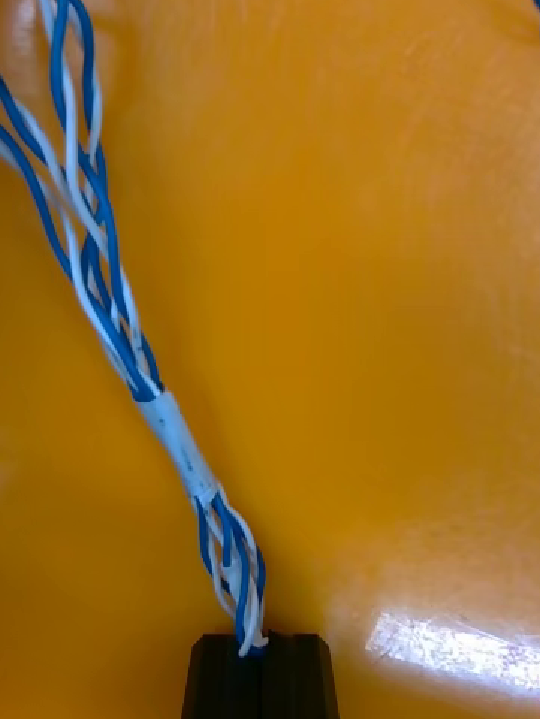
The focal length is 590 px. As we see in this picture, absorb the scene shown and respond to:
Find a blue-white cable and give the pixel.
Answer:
(171,425)

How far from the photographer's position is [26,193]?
0.260 ft

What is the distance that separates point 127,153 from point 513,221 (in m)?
0.052

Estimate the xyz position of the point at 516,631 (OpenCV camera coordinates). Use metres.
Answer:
(0.043, 0.047, 0.101)

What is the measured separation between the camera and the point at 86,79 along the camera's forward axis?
7.4 cm

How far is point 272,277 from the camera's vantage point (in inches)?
3.24

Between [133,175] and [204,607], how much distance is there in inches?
2.80

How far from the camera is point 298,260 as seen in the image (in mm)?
81

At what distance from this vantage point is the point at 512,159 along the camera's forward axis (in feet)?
0.254

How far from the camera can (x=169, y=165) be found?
0.255 ft

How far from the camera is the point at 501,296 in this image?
0.083 m

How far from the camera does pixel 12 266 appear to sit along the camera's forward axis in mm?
82

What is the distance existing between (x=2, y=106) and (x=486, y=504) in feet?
0.297

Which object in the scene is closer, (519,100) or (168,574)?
(519,100)

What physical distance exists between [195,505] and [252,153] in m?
0.053

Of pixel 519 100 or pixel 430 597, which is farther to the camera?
pixel 430 597

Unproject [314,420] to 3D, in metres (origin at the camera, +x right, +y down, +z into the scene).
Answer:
(0.007, 0.009, 0.089)
